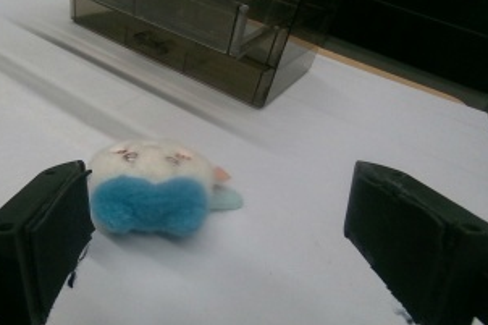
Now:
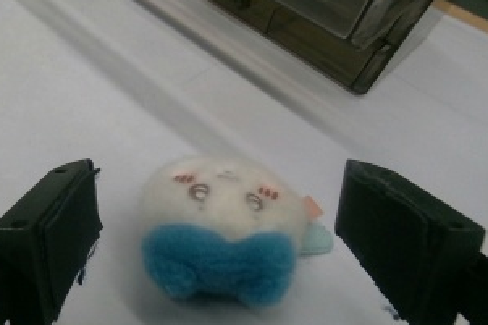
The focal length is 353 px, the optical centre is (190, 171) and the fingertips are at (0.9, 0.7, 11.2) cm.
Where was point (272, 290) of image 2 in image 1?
[190, 217]
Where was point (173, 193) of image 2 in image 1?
[112, 158]
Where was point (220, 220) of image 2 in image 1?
[147, 170]
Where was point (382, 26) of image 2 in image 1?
[249, 45]
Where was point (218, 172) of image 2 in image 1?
[144, 144]
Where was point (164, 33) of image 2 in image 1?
[100, 74]
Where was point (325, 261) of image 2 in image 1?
[238, 214]
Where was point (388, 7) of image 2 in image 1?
[256, 36]
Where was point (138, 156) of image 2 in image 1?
[84, 155]
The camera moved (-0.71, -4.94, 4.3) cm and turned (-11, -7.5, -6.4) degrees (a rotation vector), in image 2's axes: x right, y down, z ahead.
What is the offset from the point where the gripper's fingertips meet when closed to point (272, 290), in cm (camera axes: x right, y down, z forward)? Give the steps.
In image 1: (190, 217)
Lens distortion: small
With the camera's turn undone = (190, 217) rotated by (11, 7.5, 6.4) degrees = (235, 151)
Parallax in y = 151 - 290 = -139 px
Pixels from centre = 151 - 171 = -20 px
Depth = (focal length * move down - pixels from centre * move ahead) / parallax = (353 * (-4.94) - (-20) * 4.3) / (-139) = (-1743.82 - (-86)) / (-139) = -1657.82 / (-139) = 11.9 cm
Right of the camera = (x - centre x) * depth / focal length = (272 - 190) * 11.9 / 353 = 2.8 cm
Down from the camera = (y - centre y) * depth / focal length = (290 - 171) * 11.9 / 353 = 4.0 cm
Offset = (right, down, depth) - fingertips = (2.8, 4.0, 11.9) - (0.9, 0.7, 11.2) = (1.9, 3.3, 0.7) cm
Between the fingers? no
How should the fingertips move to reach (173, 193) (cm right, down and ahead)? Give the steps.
In image 1: (112, 158)
Lens distortion: small
With the camera's turn undone = (112, 158) rotated by (11, 7.5, 6.4) degrees = (164, 84)
Parallax in y = 84 - 193 = -109 px
Pixels from centre = 84 - 171 = -87 px
Depth = (focal length * move down - pixels from centre * move ahead) / parallax = (353 * (-4.94) - (-87) * 4.3) / (-109) = (-1743.82 - (-374.1)) / (-109) = -1369.72 / (-109) = 12.6 cm
Right of the camera = (x - centre x) * depth / focal length = (173 - 190) * 12.6 / 353 = -0.6 cm
Down from the camera = (y - centre y) * depth / focal length = (193 - 171) * 12.6 / 353 = 0.8 cm
Offset = (right, down, depth) - fingertips = (-0.6, 0.8, 12.6) - (0.9, 0.7, 11.2) = (-1.5, 0.1, 1.4) cm
Between the fingers? maybe
